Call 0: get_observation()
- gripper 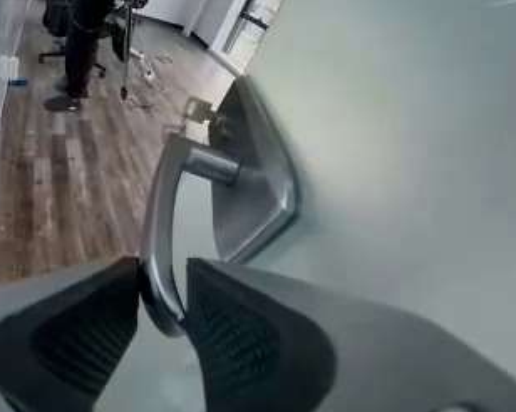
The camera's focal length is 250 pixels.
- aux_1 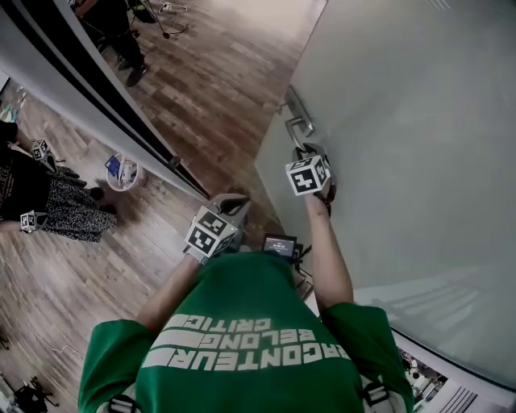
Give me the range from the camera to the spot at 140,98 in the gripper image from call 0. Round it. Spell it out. One hundred eighty-five centimetres.
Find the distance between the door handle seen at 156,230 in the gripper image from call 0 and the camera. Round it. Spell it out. Eleven centimetres.
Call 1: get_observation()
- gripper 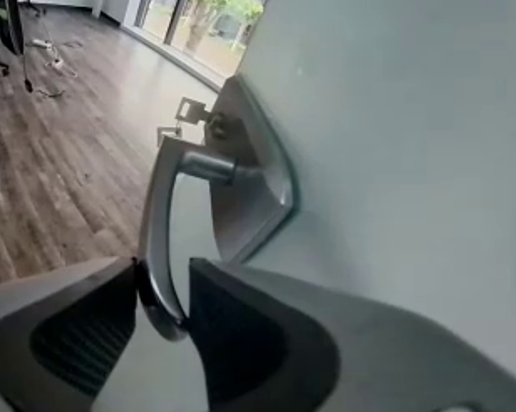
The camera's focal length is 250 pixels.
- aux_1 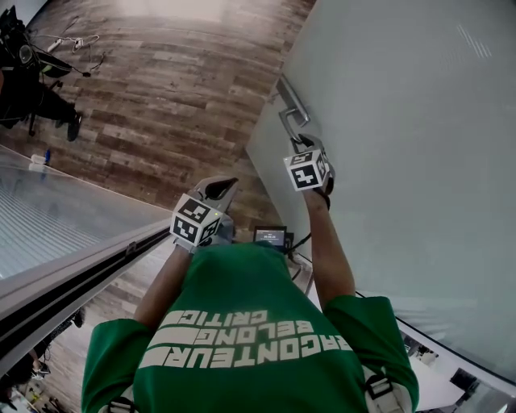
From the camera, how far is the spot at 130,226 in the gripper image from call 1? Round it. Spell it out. One hundred twenty centimetres.
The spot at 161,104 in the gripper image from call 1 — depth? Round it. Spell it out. Two hundred seven centimetres.
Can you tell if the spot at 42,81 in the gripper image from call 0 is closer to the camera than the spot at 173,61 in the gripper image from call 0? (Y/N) Y.
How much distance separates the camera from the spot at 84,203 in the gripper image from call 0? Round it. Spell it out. One hundred seven centimetres.
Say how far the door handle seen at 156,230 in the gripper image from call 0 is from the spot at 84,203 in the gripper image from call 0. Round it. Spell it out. One hundred twenty-four centimetres.
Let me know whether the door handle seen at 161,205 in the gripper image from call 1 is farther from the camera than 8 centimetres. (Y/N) Y.
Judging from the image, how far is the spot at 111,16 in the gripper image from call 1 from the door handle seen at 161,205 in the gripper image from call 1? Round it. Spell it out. Four hundred seventy-five centimetres.
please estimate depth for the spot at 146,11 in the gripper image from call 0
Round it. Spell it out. Three hundred twenty centimetres.
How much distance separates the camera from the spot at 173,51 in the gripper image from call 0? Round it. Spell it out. Two hundred ninety-four centimetres.
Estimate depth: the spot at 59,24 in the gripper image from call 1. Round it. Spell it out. Two hundred eleven centimetres.
